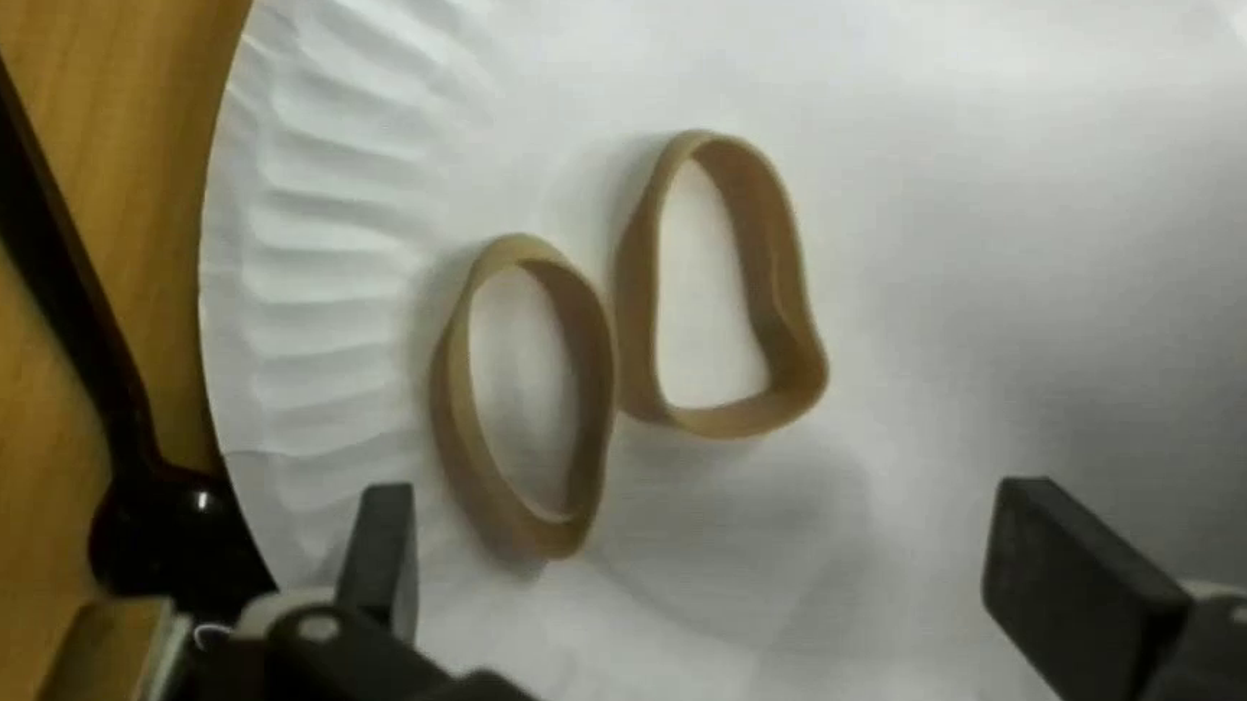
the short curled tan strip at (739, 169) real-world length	5.3 cm
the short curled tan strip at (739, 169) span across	3.2 cm
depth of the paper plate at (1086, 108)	17.1 cm
